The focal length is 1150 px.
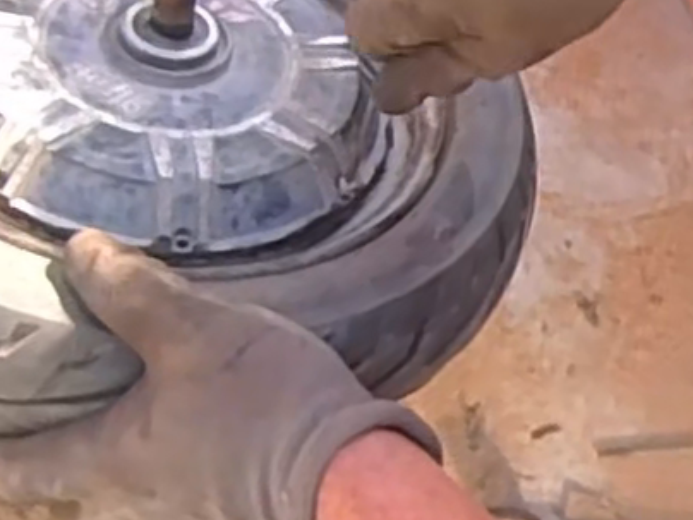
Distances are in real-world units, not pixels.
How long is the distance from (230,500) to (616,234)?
0.348 metres

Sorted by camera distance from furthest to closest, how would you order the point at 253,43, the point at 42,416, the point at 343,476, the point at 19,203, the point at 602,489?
the point at 602,489, the point at 253,43, the point at 19,203, the point at 42,416, the point at 343,476

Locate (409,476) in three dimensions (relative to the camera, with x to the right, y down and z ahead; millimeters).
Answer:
(20, 70, 373)

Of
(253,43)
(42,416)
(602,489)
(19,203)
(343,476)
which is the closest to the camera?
(343,476)

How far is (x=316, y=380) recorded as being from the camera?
15.55 inches

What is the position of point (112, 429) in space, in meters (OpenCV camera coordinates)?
(-0.081, 0.059, 0.400)

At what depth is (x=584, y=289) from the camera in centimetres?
66.6

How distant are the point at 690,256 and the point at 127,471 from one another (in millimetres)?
393

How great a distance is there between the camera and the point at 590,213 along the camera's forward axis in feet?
2.213

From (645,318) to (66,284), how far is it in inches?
14.53

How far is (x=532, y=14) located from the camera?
1.329ft

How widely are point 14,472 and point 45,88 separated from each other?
166mm

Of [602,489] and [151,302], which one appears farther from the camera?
[602,489]

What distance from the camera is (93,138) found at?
474 millimetres

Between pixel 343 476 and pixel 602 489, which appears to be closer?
pixel 343 476

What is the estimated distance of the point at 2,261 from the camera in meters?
0.423

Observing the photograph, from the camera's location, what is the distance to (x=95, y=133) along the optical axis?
47.6cm

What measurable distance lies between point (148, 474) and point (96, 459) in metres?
0.019

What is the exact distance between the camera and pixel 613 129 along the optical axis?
688mm

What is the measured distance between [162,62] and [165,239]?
0.087 meters

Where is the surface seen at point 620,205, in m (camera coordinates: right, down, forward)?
(0.161, -0.032, 0.676)

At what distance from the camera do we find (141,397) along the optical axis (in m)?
0.396

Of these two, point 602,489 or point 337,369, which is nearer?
point 337,369
